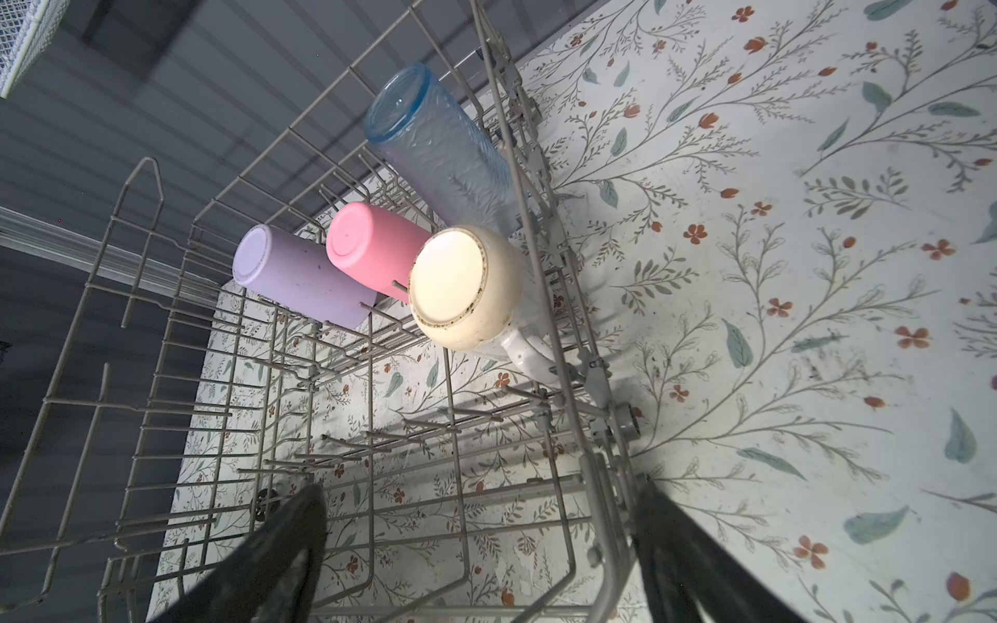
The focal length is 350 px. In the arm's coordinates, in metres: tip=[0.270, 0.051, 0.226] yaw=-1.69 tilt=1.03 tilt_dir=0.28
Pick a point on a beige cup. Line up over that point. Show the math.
Beige cup: at (472, 286)
Going straight down, the gripper lands at: (632, 486)
Offset right in the picture ≈ -0.053 m
Offset up in the picture ≈ 0.111 m
Picture right, in the arm's axes = (cos(yaw), sin(yaw)) = (cos(-1.69), sin(-1.69)) = (-0.119, -0.993)
Picture up, in the arm's axes = (-sin(yaw), cos(yaw)) = (0.993, -0.119)
Move = offset right × picture right + offset up × picture up = -0.053 × (-0.119, -0.993) + 0.111 × (0.993, -0.119) = (0.117, 0.039) m
Goal = tip + move = (0.270, 0.051) + (0.117, 0.039) = (0.387, 0.090) m
Distance to move = √(0.117² + 0.039²) = 0.123 m
Already lined up (within 0.02 m)? 0.123 ≥ 0.02, so no
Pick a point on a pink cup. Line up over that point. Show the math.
Pink cup: at (375, 243)
Going straight down, the gripper lands at: (632, 486)
Offset right in the picture ≈ -0.153 m
Offset up in the picture ≈ 0.179 m
Picture right, in the arm's axes = (cos(yaw), sin(yaw)) = (cos(-1.69), sin(-1.69)) = (-0.119, -0.993)
Picture up, in the arm's axes = (-sin(yaw), cos(yaw)) = (0.993, -0.119)
Move = offset right × picture right + offset up × picture up = -0.153 × (-0.119, -0.993) + 0.179 × (0.993, -0.119) = (0.196, 0.131) m
Goal = tip + move = (0.270, 0.051) + (0.196, 0.131) = (0.466, 0.182) m
Distance to move = √(0.196² + 0.131²) = 0.236 m
Already lined up (within 0.02 m)? 0.236 ≥ 0.02, so no
